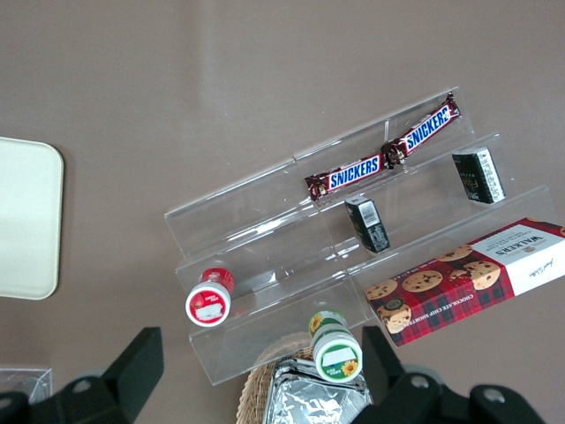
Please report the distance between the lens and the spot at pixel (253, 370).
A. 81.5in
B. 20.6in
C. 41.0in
B.
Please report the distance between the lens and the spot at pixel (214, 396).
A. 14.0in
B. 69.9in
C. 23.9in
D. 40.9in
C.
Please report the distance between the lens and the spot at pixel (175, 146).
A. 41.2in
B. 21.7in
B.
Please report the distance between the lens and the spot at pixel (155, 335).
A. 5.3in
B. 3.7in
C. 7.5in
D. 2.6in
A.
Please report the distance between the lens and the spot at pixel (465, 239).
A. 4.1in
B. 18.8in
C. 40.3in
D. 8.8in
B.
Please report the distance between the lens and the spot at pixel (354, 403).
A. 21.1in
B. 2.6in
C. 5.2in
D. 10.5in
A.
